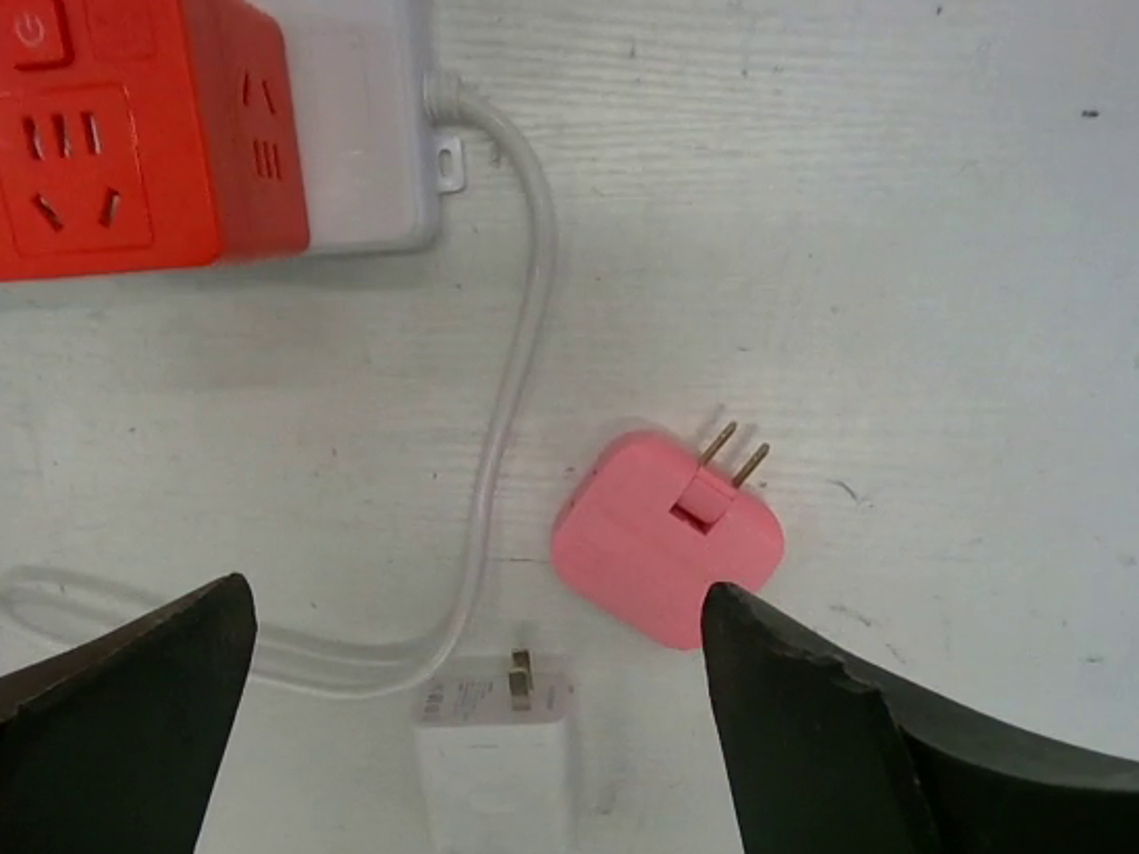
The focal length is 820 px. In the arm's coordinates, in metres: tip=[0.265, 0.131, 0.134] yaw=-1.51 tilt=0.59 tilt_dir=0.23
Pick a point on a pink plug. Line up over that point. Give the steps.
Pink plug: pixel (655, 528)
Where the gripper would land: (533, 445)
Offset right in the picture ≈ 0.041 m
Offset up in the picture ≈ -0.023 m
Picture right, in the arm's axes = (cos(yaw), sin(yaw)) = (cos(-1.51), sin(-1.51)) = (0.061, -0.998)
Picture up, in the arm's axes = (-sin(yaw), cos(yaw)) = (0.998, 0.061)
Move = offset right · picture right + offset up · picture up = 0.041 · (0.061, -0.998) + (-0.023) · (0.998, 0.061) = (-0.020, -0.042) m
New position = tip + move = (0.265, 0.131) + (-0.020, -0.042) = (0.245, 0.089) m
Distance to move = √((-0.020)² + (-0.042)²) = 0.047 m
Lined up to begin with (within 0.02 m)? 0.047 ≥ 0.02, so no
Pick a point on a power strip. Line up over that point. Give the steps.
Power strip: pixel (358, 52)
Where the gripper would land: (533, 445)
Offset right in the picture ≈ -0.048 m
Offset up in the picture ≈ 0.114 m
Picture right, in the arm's axes = (cos(yaw), sin(yaw)) = (cos(-1.51), sin(-1.51)) = (0.061, -0.998)
Picture up, in the arm's axes = (-sin(yaw), cos(yaw)) = (0.998, 0.061)
Move = offset right · picture right + offset up · picture up = -0.048 · (0.061, -0.998) + 0.114 · (0.998, 0.061) = (0.111, 0.055) m
New position = tip + move = (0.265, 0.131) + (0.111, 0.055) = (0.376, 0.186) m
Distance to move = √(0.111² + 0.055²) = 0.124 m
Lined up to begin with (within 0.02 m)? 0.124 ≥ 0.02, so no
